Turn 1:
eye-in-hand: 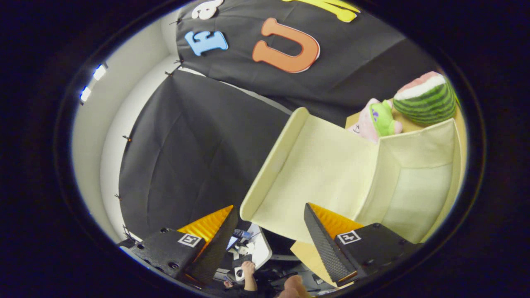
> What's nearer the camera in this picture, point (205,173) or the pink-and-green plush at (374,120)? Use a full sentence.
Checking point (205,173) against the pink-and-green plush at (374,120), the one with less depth is the pink-and-green plush at (374,120).
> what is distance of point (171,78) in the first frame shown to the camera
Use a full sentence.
The camera is separated from point (171,78) in the first frame shown by 718 millimeters.
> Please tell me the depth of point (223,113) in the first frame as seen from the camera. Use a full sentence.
Along the camera's viewing axis, point (223,113) in the first frame is 798 millimeters out.
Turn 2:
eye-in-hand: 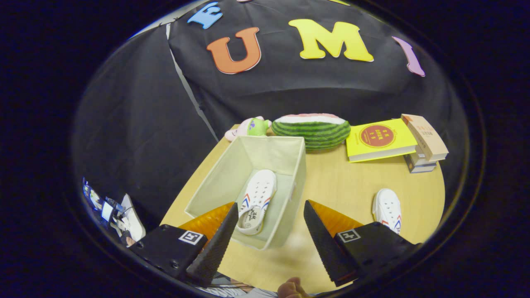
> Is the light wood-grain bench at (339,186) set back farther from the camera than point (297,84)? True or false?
false
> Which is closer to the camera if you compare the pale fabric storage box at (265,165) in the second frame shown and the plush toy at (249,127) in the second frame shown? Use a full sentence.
The pale fabric storage box at (265,165) in the second frame shown and the plush toy at (249,127) in the second frame shown differ in depth, and the closer of them is the pale fabric storage box.
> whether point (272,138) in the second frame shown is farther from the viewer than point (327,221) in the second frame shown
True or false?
true
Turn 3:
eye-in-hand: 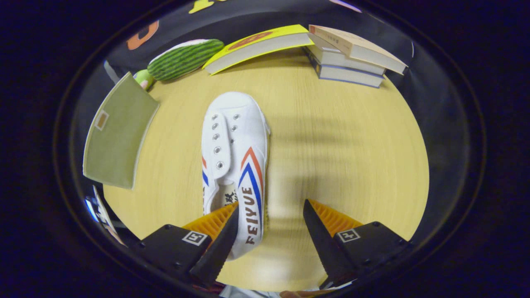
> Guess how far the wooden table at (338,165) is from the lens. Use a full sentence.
The photo places the wooden table at (338,165) at a depth of 166 millimeters.
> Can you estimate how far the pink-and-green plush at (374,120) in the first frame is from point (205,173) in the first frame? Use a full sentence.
The distance of point (205,173) in the first frame from the pink-and-green plush at (374,120) in the first frame is about 926 millimeters.
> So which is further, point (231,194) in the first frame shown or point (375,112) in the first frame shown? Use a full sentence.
Of point (231,194) in the first frame shown and point (375,112) in the first frame shown, the camera is farther from point (231,194) in the first frame shown.
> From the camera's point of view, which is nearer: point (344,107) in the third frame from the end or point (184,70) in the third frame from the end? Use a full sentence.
When point (344,107) in the third frame from the end and point (184,70) in the third frame from the end are compared by distance to the camera, the closer is point (344,107) in the third frame from the end.
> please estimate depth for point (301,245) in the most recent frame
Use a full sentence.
The distance from the camera to point (301,245) in the most recent frame is 128 millimeters.
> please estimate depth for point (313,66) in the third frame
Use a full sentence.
Point (313,66) in the third frame lies at roughly 239 millimeters from the camera.
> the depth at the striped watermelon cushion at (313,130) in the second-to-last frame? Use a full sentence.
The striped watermelon cushion at (313,130) in the second-to-last frame has a depth from the camera of 411 millimeters.
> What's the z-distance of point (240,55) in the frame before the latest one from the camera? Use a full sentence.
The distance from the camera to point (240,55) in the frame before the latest one is 520 millimeters.
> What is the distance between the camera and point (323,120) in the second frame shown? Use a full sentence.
Along the camera's viewing axis, point (323,120) in the second frame shown is 396 millimeters out.
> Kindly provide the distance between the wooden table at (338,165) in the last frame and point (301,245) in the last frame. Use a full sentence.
Point (301,245) in the last frame lies at a distance from the wooden table at (338,165) in the last frame of about 139 millimeters.
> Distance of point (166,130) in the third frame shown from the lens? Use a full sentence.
Point (166,130) in the third frame shown sits 204 millimeters from the camera.
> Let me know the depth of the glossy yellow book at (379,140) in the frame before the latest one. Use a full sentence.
Measured from the camera, the glossy yellow book at (379,140) in the frame before the latest one is 324 millimeters away.
